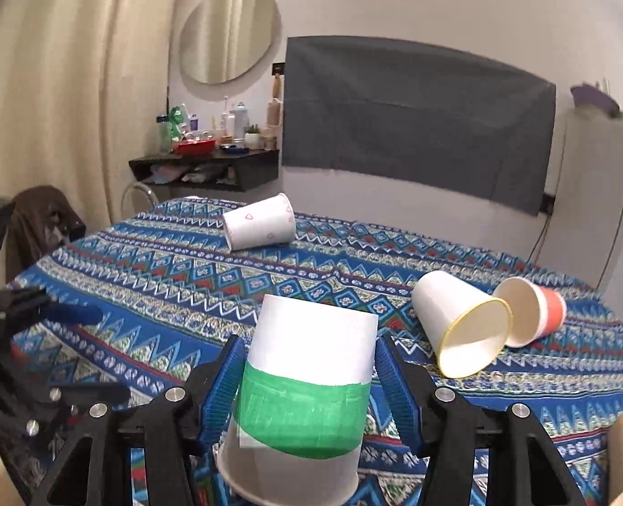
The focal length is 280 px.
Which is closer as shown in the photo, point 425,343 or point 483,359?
point 483,359

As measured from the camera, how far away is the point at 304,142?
44.10 inches

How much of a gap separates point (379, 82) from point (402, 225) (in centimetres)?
60.2

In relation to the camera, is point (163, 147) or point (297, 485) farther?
point (163, 147)

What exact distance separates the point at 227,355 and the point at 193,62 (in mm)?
1528

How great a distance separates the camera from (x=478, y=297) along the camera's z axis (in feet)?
0.602

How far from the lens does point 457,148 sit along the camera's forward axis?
927 millimetres

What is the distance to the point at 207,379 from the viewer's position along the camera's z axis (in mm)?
79

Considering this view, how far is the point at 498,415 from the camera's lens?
60 mm

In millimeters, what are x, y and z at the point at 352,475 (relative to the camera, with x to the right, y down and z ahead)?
(18, 93, 89)

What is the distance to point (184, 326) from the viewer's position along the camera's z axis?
0.762 ft

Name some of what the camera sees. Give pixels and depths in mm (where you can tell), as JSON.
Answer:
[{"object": "round mirror", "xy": [230, 34]}, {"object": "cluttered dark shelf", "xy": [208, 165], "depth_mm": 1025}, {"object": "orange-banded cup", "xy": [531, 312], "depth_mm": 207}]

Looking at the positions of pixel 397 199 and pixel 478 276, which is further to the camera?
pixel 397 199

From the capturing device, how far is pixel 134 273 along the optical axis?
30.4 cm

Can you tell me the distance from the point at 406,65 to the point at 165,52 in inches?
45.37

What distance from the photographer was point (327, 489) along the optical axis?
0.079m

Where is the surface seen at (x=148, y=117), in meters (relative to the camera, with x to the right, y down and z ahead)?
(-0.780, -0.671, 1.062)

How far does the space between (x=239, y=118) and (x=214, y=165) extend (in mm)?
288
